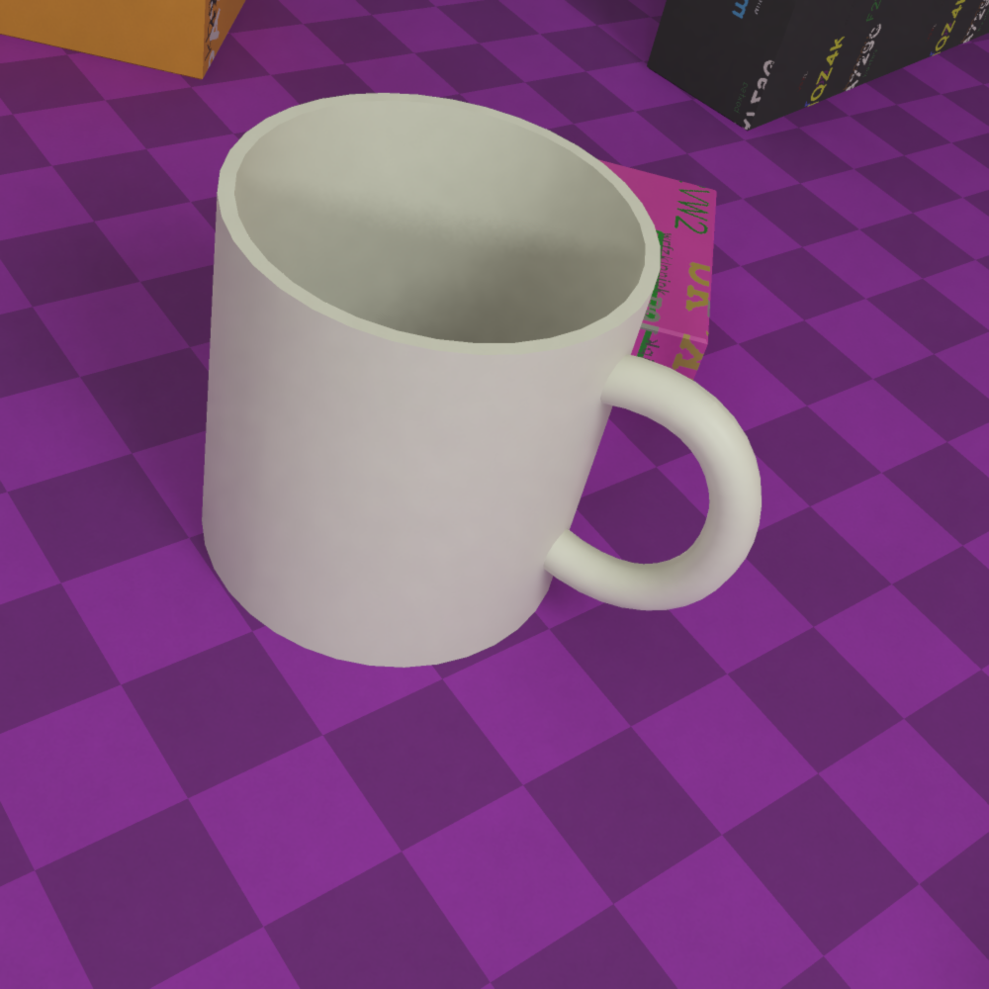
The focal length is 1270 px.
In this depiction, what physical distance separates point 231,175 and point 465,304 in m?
0.08

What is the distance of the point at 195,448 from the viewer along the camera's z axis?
0.999ft

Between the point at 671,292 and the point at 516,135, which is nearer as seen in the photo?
the point at 516,135

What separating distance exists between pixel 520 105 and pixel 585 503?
196 millimetres

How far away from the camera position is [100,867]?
228 millimetres

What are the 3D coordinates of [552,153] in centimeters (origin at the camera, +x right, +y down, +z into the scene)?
(1.2, -7.1, 26.6)

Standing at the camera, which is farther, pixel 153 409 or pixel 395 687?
pixel 153 409

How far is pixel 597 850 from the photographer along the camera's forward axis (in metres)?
0.25

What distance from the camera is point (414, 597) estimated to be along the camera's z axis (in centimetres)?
25.5

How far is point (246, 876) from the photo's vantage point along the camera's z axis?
23.2 cm

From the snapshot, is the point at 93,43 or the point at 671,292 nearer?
the point at 671,292

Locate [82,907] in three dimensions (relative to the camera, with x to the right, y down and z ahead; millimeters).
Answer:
(-72, 72, 223)

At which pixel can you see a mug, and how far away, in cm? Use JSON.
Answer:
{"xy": [418, 438], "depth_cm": 22.3}

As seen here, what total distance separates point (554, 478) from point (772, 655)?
0.08 meters

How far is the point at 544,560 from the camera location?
271 millimetres

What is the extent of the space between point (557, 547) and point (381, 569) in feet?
0.14

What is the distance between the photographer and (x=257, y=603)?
0.27 metres

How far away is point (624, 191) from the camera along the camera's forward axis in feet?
0.84
